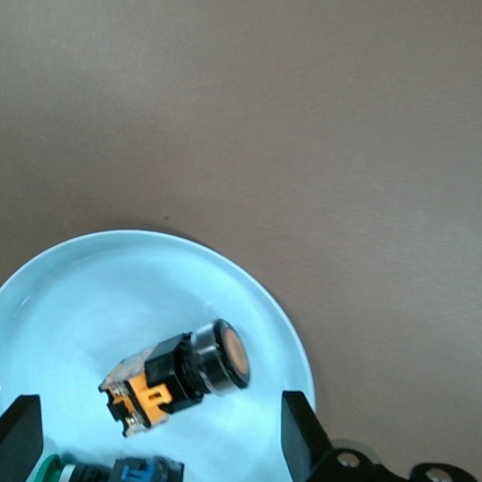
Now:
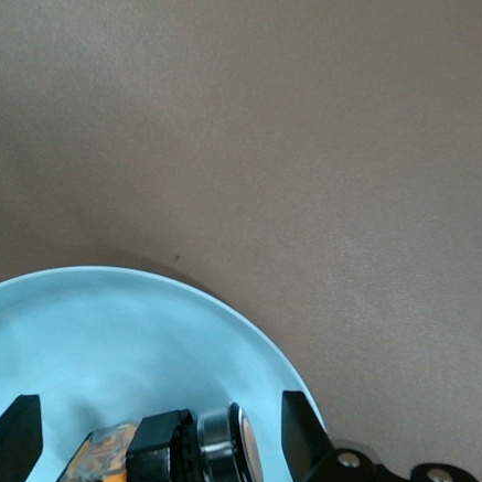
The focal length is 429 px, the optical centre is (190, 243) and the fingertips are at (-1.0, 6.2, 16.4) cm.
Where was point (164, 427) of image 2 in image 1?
[171, 344]
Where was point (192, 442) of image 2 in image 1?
[189, 350]
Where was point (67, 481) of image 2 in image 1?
[106, 385]
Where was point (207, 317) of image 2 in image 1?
[196, 259]
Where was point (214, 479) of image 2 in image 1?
[208, 374]
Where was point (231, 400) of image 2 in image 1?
[218, 318]
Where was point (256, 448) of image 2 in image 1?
[243, 351]
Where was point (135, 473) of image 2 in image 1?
[151, 374]
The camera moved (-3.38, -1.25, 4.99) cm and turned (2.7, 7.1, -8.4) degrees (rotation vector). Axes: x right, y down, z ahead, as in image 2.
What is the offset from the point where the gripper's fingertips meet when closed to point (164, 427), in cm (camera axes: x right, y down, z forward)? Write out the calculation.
In image 1: (171, 344)
Lens distortion: small
Corrected for the turn = (171, 344) rotated by (-2.7, -7.1, 8.4) degrees = (100, 359)
Parallax in y = 359 - 427 = -68 px
Pixels from centre = 359 - 243 = 116 px
Depth = (focal length × move down - pixels from centre × move ahead) / parallax = (429 × (-1.25) - 116 × 4.99) / (-68) = (-536.25 - 578.84) / (-68) = -1115.09 / (-68) = 16.4 cm
Right of the camera = (x - centre x) × depth / focal length = (164 - 190) × 16.4 / 429 = -1.0 cm
Down from the camera = (y - centre y) × depth / focal length = (427 - 243) × 16.4 / 429 = 7.0 cm
From the fingertips = (right, down, depth) - fingertips = (-1.0, 7.0, 16.4) - (-1.0, 6.2, 16.4) = (0.0, 0.8, 0.0) cm
Between the fingers? yes
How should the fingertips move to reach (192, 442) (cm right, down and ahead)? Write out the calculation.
In image 1: (189, 350)
Lens distortion: small
Corrected for the turn = (189, 350) rotated by (-2.7, -7.1, 8.4) degrees = (118, 368)
Parallax in x = 118 - 192 = -74 px
Pixels from centre = 118 - 190 = -72 px
Depth = (focal length × move right - pixels from centre × move ahead) / parallax = (429 × (-3.38) - (-72) × 4.99) / (-74) = (-1450.02 - (-359.28)) / (-74) = -1090.74 / (-74) = 14.7 cm
Right of the camera = (x - centre x) × depth / focal length = (192 - 190) × 14.7 / 429 = 0.1 cm
Down from the camera = (y - centre y) × depth / focal length = (442 - 243) × 14.7 / 429 = 6.8 cm
From the fingertips = (right, down, depth) - fingertips = (0.1, 6.8, 14.7) - (-1.0, 6.2, 16.4) = (1.1, 0.6, -1.7) cm
Between the fingers? yes
